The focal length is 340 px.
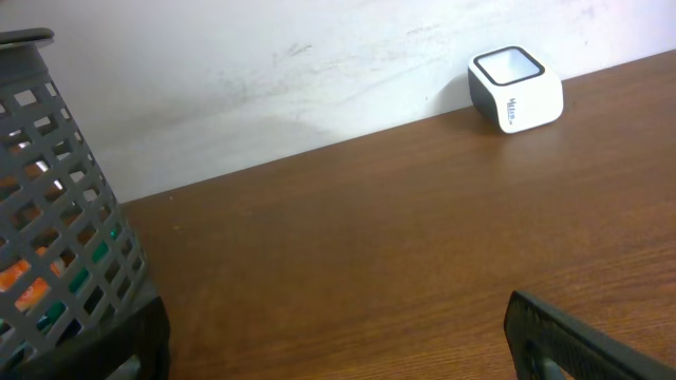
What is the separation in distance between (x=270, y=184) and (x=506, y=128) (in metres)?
0.367

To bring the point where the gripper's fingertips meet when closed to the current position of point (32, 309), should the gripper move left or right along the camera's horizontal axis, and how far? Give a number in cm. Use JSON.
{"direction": "left", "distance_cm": 21.4}

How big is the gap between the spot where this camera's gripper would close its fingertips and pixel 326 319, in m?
0.228

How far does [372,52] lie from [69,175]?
17.45 inches

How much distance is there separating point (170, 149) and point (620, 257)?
66.7cm

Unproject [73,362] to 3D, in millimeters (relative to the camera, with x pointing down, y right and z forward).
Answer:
(32, -49, 62)

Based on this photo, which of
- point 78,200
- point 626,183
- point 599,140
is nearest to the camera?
point 78,200

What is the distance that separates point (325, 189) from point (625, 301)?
13.87 inches

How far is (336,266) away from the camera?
0.362 metres

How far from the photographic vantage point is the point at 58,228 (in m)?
0.272

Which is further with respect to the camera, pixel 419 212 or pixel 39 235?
pixel 419 212

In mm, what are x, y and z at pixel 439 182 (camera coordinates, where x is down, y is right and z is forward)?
(-11, 129, 438)

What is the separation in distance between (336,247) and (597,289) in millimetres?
238

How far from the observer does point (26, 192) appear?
9.96 inches

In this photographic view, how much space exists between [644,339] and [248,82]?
1.886 ft

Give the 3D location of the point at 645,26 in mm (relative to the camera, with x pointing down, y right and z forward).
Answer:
(-260, 487, 540)

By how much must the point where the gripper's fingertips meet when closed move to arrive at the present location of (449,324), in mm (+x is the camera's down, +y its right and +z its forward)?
(72, 88, 174)

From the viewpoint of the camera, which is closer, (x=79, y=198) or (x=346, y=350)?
(x=346, y=350)

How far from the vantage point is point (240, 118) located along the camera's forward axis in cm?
61.1

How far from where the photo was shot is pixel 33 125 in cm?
27.9

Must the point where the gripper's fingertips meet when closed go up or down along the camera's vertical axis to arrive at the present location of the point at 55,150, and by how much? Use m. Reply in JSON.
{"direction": "up", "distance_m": 0.069}

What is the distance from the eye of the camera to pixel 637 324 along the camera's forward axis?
0.230 meters

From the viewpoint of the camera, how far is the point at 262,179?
0.592 metres

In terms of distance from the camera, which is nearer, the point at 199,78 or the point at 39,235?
the point at 39,235

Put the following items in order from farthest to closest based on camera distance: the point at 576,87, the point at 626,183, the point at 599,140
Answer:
1. the point at 576,87
2. the point at 599,140
3. the point at 626,183

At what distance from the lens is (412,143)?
1.798 feet

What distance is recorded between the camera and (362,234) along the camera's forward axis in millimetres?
392
